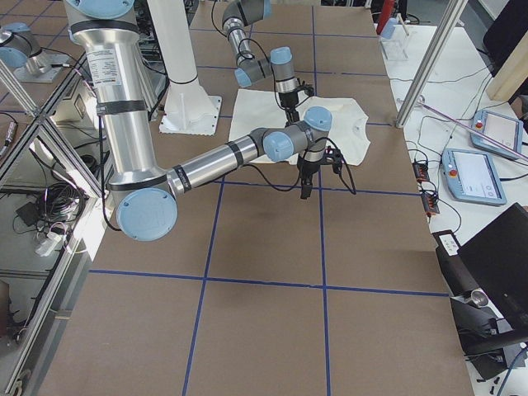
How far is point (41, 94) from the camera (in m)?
1.61
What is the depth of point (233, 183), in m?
1.25
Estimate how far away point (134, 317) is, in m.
0.95
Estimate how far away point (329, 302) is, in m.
0.98
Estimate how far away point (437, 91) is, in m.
1.77
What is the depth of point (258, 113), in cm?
149.1
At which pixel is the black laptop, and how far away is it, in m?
(495, 261), 0.880 m
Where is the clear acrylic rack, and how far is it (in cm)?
(396, 48), 197.6 cm
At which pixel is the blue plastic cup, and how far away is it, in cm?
(387, 32), 197.8 cm
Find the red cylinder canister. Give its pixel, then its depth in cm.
(386, 11), 200.7 cm
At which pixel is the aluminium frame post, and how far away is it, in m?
(452, 13), 1.016 m
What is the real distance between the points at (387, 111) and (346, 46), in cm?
61.7
